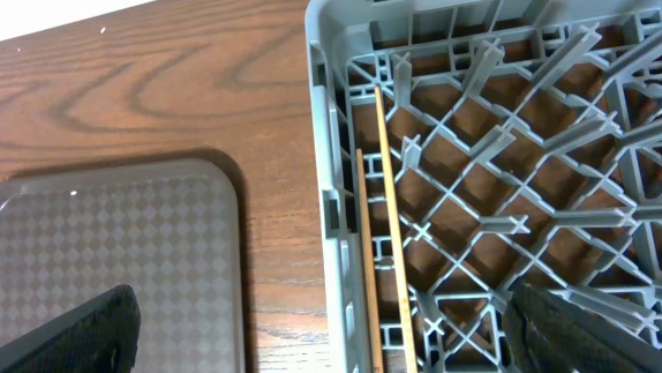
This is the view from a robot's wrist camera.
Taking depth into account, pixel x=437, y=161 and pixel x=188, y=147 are 23.1 cm apart.
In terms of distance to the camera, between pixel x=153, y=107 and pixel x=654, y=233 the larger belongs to pixel x=153, y=107.
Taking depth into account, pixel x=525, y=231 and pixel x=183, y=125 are 31.3 cm apart.
